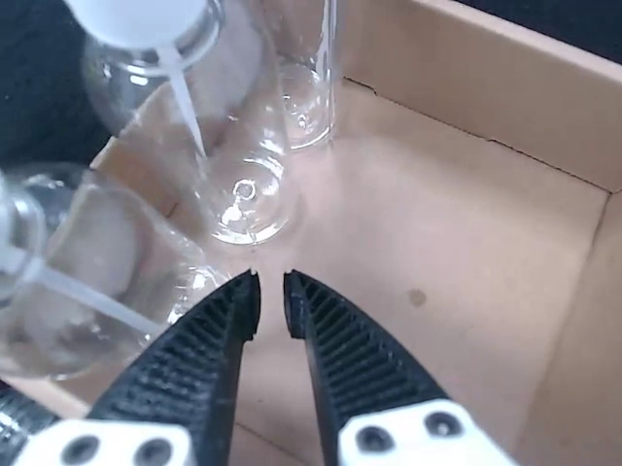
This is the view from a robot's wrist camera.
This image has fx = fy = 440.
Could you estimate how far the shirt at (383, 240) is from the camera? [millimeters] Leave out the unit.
No shirt in view

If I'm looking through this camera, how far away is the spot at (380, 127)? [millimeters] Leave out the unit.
190

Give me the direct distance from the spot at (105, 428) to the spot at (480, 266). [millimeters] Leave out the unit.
141

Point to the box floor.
(447, 244)

